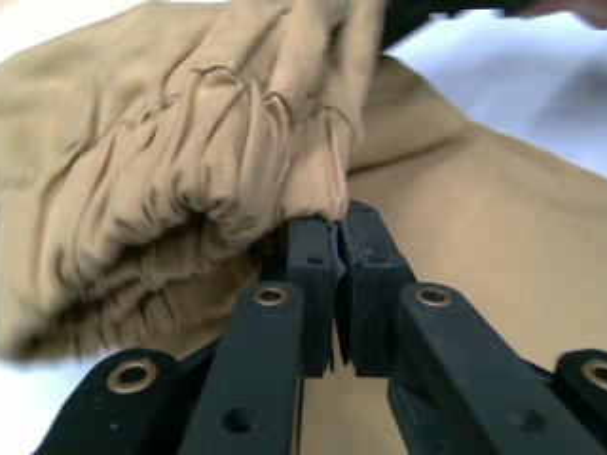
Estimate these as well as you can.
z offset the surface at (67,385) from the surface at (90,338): 0.028 m
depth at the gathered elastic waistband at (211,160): 0.088 m
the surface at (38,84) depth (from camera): 0.102 m
